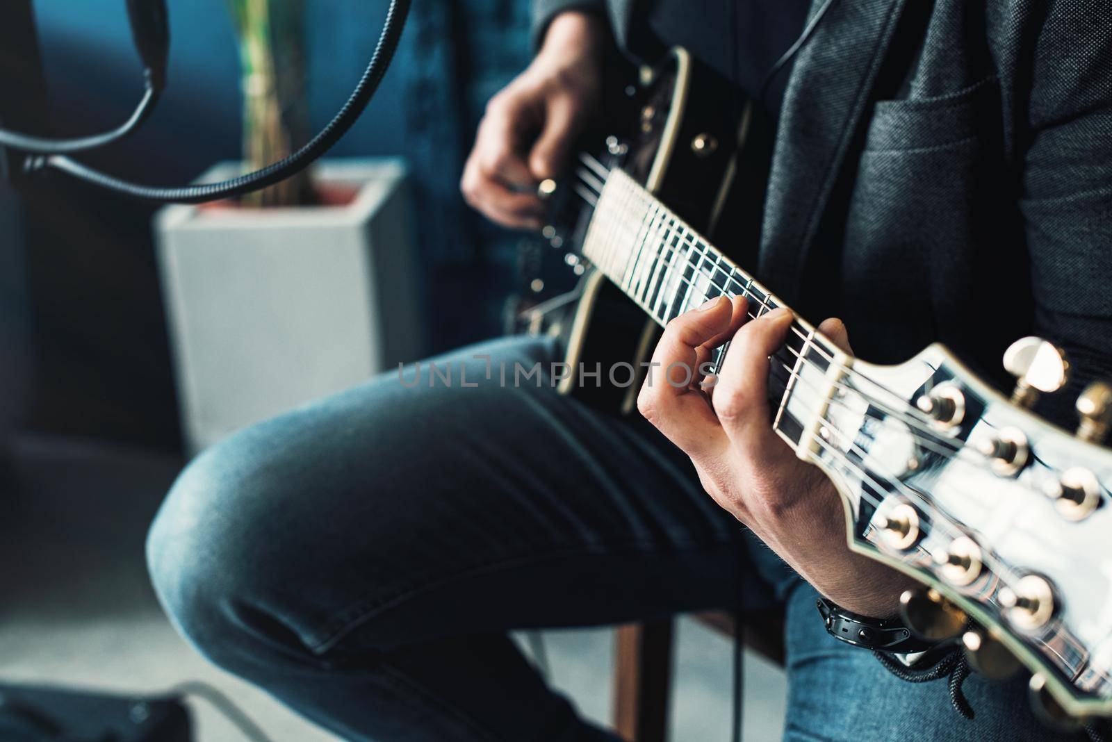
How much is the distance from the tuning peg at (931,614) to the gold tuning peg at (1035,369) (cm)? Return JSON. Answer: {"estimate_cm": 9.4}
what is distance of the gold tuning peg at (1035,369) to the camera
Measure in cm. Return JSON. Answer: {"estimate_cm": 47.5}
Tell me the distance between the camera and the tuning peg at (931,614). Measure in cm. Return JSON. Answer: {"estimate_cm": 48.2}
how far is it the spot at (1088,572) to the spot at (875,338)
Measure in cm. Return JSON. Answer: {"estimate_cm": 23.3}
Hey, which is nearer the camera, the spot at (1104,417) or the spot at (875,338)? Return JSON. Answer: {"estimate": "spot at (1104,417)"}
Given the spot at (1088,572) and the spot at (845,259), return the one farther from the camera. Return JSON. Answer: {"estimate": "spot at (845,259)"}
